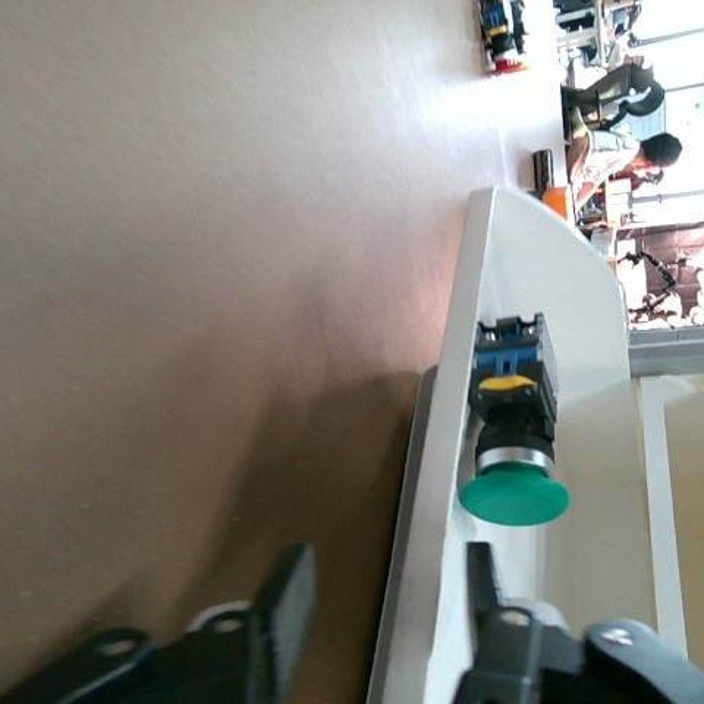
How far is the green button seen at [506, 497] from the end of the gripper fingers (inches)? I estimate 4.3 in.
